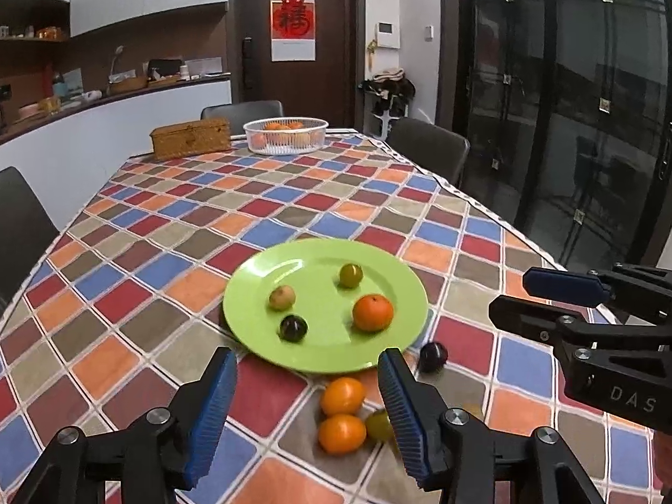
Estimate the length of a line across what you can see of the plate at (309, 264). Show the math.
Actual size ≈ 21.5 cm
Edges: (223, 306), (427, 306)
Apparent size = 427 - 223 = 204 px
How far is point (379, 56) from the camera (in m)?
1.984
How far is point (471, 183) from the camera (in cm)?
181.7
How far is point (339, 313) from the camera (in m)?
0.342
